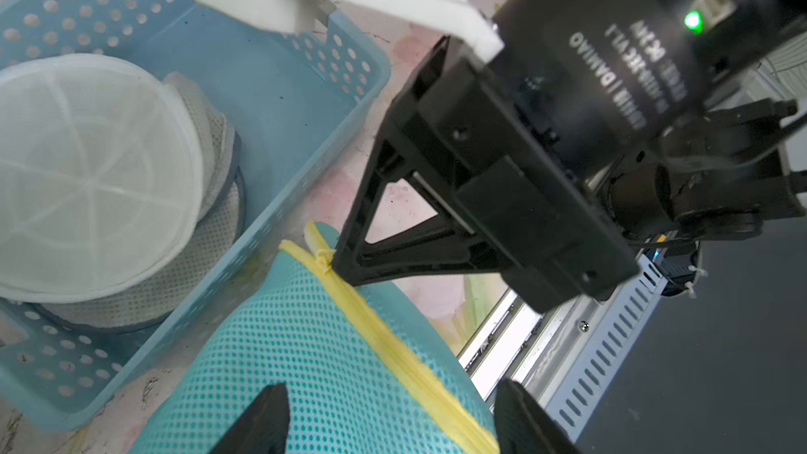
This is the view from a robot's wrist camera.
Is the blue perforated basket located at (112, 3) within a radius of 200 mm around the gripper fingertips? True or false?

false

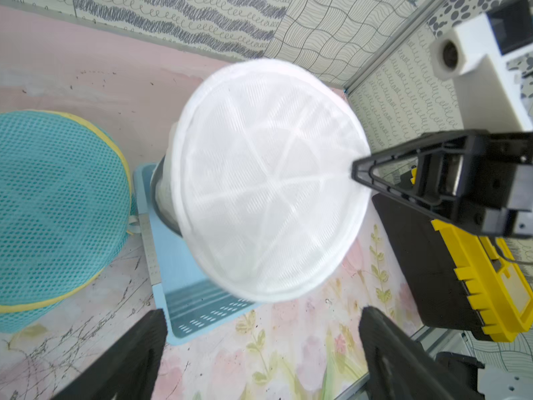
Is the blue perforated basket located at (39, 185) within a radius of 600 mm around the gripper fingertips? True or false?

true

